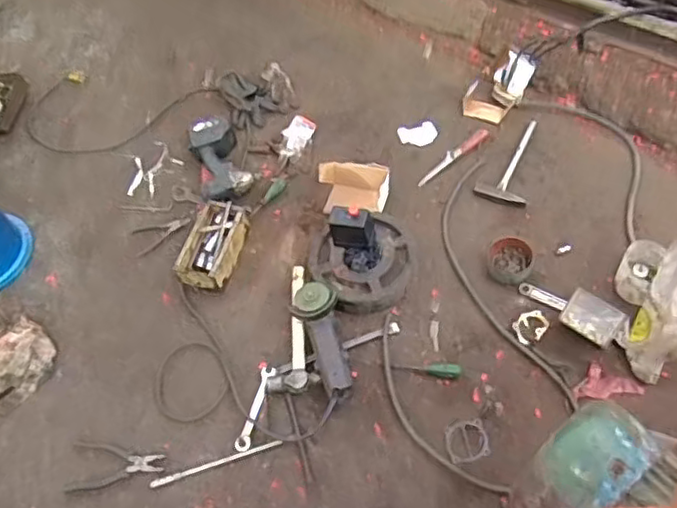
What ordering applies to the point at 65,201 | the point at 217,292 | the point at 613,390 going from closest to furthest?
1. the point at 613,390
2. the point at 217,292
3. the point at 65,201

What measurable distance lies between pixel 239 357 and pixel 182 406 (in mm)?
154

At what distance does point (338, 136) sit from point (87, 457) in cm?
100.7

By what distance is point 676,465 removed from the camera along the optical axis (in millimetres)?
631

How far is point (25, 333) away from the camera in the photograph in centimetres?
158.7

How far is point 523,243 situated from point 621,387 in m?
0.399

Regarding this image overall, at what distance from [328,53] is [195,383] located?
1.053 metres

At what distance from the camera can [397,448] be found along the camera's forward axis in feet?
4.270

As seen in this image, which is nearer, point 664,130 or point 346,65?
point 664,130

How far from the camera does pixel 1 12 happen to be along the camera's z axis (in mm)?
2426

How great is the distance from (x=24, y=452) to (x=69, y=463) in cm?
10.7

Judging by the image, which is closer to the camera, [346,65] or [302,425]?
[302,425]

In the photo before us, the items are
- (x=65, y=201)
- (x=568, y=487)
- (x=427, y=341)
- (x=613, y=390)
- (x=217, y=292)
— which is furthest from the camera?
(x=65, y=201)

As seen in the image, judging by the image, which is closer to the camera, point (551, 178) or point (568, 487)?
point (568, 487)

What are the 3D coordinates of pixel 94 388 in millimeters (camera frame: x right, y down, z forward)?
(-519, 291, 1454)

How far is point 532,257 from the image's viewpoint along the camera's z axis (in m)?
1.477

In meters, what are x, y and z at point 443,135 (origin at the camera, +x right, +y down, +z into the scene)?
(0.286, -0.319, 1.752)

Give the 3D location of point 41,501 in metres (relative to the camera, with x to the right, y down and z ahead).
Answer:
(-0.577, 0.486, 1.328)

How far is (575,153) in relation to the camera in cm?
163.2

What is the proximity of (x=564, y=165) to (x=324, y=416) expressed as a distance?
86.7 cm

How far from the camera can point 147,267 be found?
1.666 metres

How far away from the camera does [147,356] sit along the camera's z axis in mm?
1488

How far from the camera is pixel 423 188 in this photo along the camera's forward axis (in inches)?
64.42
